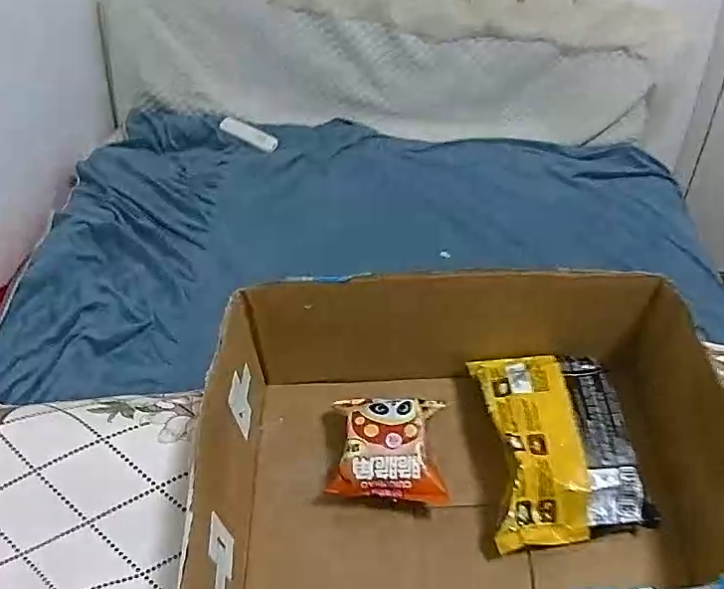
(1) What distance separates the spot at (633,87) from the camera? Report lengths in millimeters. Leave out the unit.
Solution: 1485
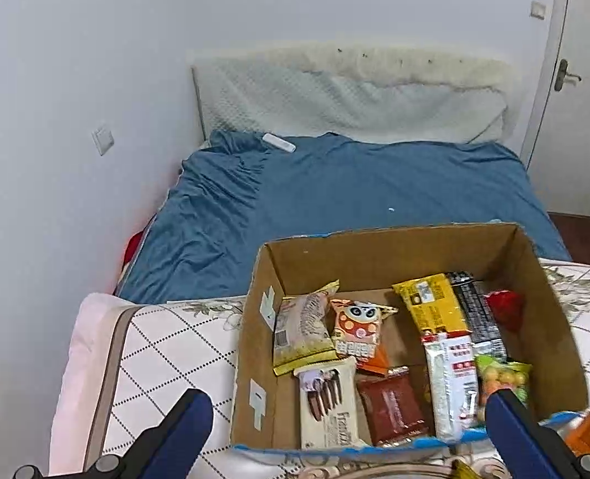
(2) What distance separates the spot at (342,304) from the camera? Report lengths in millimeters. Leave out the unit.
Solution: 418
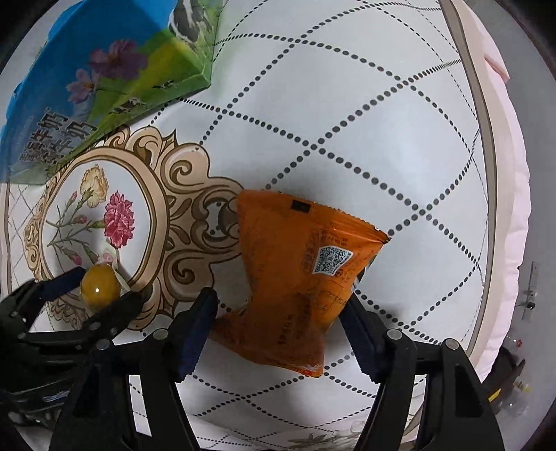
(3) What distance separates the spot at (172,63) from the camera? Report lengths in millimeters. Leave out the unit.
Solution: 84
